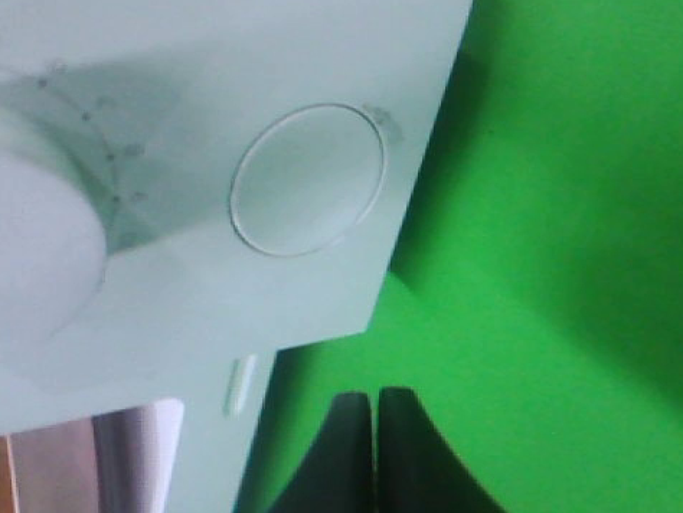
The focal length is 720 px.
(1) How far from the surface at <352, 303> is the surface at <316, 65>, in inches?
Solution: 2.5 inches
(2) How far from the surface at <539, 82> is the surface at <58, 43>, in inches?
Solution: 3.7 inches
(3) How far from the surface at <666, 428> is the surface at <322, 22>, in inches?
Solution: 3.8 inches
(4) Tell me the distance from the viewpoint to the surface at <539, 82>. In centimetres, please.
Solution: 15.0 centimetres
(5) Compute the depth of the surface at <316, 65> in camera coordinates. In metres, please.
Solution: 0.126 metres
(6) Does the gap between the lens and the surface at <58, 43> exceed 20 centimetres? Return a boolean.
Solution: false
